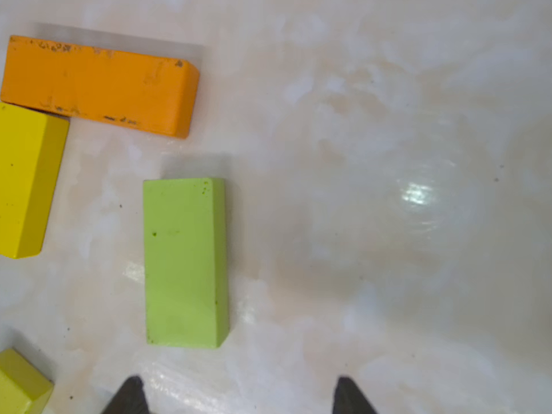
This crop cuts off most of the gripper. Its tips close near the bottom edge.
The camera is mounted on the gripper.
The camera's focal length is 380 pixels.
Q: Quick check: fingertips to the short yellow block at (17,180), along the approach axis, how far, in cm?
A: In the pointing direction, the distance still to close between the jaws and the short yellow block at (17,180) is 8.5 centimetres.
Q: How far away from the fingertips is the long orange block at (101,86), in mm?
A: Measured from the fingertips, the long orange block at (101,86) is 124 millimetres away.
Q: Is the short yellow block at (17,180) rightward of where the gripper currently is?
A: No
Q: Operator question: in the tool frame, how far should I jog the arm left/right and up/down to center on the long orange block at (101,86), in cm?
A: The sideways and vertical offset from the gripper's axis to the long orange block at (101,86) is 6.0 centimetres to the left and 5.3 centimetres up.
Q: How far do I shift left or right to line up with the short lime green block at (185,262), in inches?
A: The arm's lateral step to align the jaws with the short lime green block at (185,262) is 0.9 inches to the left.
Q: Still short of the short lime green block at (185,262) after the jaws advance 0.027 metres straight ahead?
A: Yes
